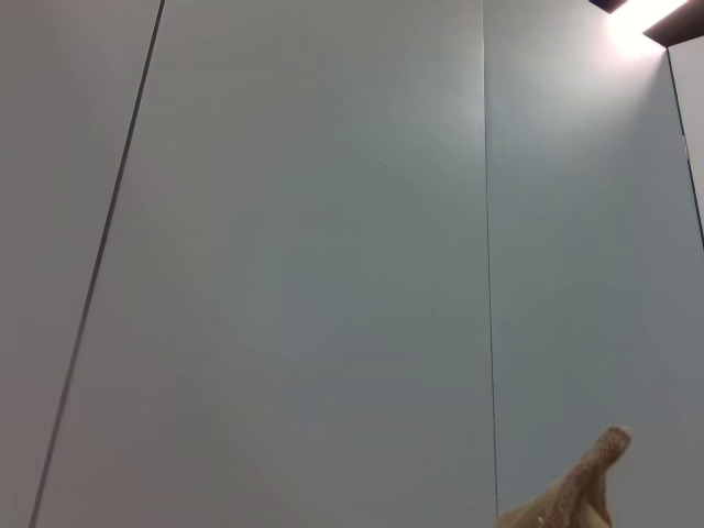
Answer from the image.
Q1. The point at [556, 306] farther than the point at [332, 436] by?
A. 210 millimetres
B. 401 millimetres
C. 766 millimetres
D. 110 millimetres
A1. A.

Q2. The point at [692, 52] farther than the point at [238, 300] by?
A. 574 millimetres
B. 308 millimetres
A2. A.

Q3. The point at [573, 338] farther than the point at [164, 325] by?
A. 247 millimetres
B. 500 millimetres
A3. A.

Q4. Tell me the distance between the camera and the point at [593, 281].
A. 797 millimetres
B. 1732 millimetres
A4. A.

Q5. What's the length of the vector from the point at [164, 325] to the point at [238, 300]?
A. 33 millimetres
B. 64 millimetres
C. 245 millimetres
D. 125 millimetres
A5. B.

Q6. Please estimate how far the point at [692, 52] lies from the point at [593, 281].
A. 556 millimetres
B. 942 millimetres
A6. A.

